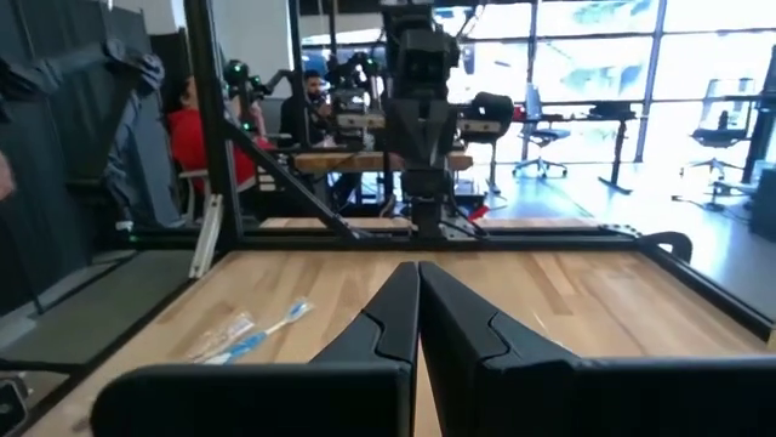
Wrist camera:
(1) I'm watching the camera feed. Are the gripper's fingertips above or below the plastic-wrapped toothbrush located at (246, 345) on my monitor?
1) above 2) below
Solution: 1
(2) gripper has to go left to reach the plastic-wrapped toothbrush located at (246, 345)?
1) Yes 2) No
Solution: 1
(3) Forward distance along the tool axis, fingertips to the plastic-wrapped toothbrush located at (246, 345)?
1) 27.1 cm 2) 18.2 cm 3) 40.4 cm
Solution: 1
